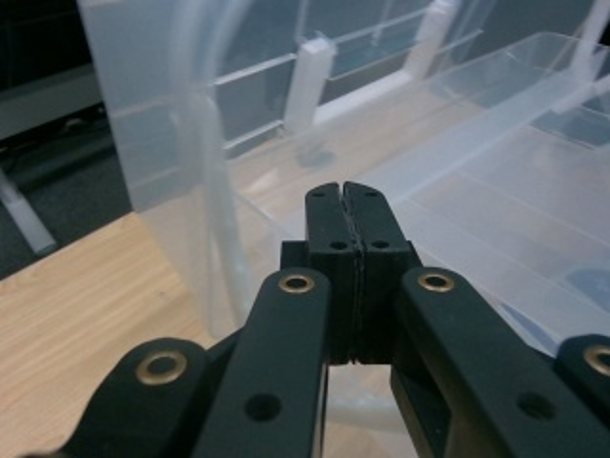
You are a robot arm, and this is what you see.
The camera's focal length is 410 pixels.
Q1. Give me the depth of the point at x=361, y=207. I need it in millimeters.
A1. 111 millimeters.

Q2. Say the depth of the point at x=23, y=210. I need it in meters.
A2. 1.513 meters.

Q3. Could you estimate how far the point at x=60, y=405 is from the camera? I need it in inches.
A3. 11.7 inches.

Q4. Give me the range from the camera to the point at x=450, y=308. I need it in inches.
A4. 2.7 inches.

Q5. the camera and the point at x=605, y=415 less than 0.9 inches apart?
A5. No.

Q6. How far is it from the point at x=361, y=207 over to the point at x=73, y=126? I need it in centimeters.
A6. 231.9 centimeters.

